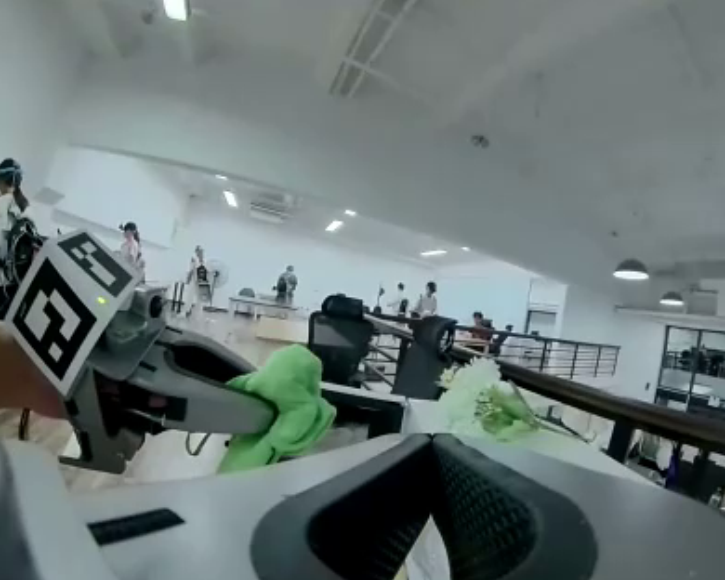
Is it the case that pixel (x=337, y=354) is closer to the camera than pixel (x=229, y=158)? Yes or no?
Answer: yes
how far away is pixel (x=601, y=119) from the camera in this shot
Answer: 1.99 metres
In this picture, how far from the camera is pixel (x=586, y=201)?
Answer: 3.19 metres
Next: pixel (x=586, y=108) or pixel (x=560, y=430), which is closer to the camera?
Answer: pixel (x=560, y=430)
